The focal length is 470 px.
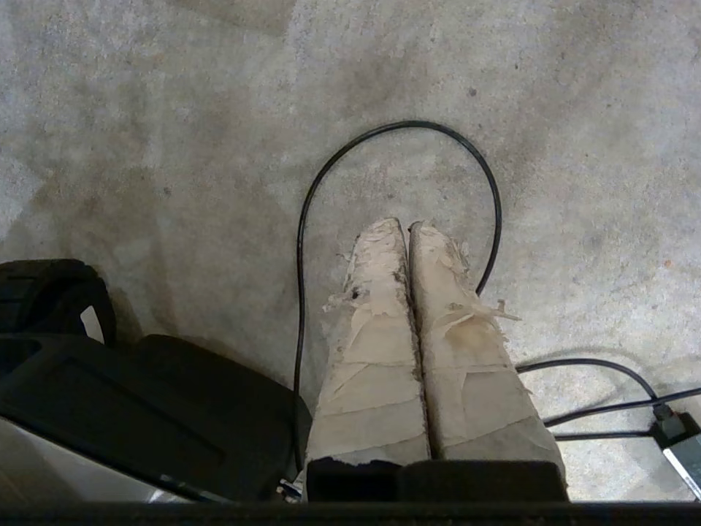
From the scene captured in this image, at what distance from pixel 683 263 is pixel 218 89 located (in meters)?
0.472

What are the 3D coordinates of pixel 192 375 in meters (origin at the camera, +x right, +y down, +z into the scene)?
(-0.148, 0.105, 0.445)

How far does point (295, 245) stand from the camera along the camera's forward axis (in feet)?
1.546

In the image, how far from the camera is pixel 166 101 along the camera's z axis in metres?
0.427

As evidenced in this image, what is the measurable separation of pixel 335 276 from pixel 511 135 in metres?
0.215

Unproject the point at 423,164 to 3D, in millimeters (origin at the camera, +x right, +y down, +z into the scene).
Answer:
(67, -91, 431)

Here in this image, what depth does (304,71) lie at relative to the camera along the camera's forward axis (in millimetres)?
409

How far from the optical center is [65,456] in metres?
0.266

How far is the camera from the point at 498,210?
1.437 feet

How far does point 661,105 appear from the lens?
1.303ft

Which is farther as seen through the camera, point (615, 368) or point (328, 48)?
point (615, 368)

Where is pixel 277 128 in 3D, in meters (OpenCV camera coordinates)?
(-0.066, -0.121, 0.429)

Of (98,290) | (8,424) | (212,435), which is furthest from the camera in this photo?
(98,290)

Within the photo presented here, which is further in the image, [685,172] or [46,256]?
[46,256]

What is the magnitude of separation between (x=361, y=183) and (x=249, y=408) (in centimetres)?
23.8

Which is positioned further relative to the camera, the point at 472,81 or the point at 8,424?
the point at 472,81

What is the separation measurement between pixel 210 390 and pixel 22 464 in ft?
0.591

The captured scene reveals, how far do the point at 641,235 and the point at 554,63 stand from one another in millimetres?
186

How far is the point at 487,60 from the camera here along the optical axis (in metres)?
0.394

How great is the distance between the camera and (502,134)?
416 mm

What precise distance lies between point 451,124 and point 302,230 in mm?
171

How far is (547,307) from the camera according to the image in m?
0.478

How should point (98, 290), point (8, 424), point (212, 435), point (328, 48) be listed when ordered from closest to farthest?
point (8, 424), point (212, 435), point (328, 48), point (98, 290)
